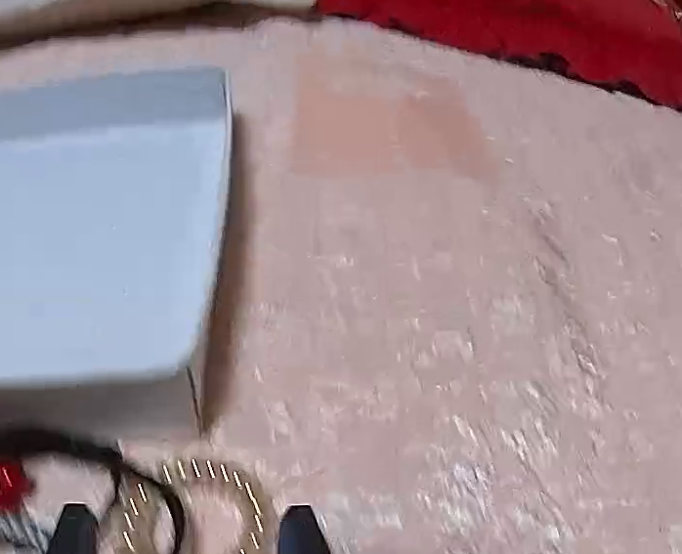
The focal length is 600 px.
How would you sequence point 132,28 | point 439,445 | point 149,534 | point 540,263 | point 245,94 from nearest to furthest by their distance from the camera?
point 149,534 < point 439,445 < point 540,263 < point 245,94 < point 132,28

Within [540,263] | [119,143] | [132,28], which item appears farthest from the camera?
[132,28]

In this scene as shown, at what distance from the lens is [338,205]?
0.257 metres

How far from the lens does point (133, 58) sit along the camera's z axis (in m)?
0.399

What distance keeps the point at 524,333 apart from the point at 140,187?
17.7 centimetres

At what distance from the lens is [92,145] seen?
0.973 feet

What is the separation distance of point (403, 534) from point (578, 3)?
413 millimetres

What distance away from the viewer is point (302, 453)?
0.166m

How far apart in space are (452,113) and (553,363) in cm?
17.8

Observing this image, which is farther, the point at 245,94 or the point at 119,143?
the point at 245,94

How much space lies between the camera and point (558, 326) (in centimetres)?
21.0

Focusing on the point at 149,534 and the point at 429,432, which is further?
the point at 429,432

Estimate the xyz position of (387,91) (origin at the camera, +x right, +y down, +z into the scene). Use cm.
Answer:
(3.1, -10.7, 34.0)

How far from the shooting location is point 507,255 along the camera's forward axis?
23.7 centimetres

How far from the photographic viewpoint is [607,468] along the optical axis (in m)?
0.167

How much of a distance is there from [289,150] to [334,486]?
0.586 feet

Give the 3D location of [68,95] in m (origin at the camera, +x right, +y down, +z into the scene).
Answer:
(-0.142, -0.105, 0.298)

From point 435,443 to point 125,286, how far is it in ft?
0.408

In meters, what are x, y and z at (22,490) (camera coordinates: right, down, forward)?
(-0.088, 0.059, 0.144)

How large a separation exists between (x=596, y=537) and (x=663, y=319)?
0.345ft

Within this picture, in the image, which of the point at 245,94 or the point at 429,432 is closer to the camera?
the point at 429,432

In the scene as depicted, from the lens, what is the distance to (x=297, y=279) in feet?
0.725

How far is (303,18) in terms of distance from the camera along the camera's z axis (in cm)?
44.6
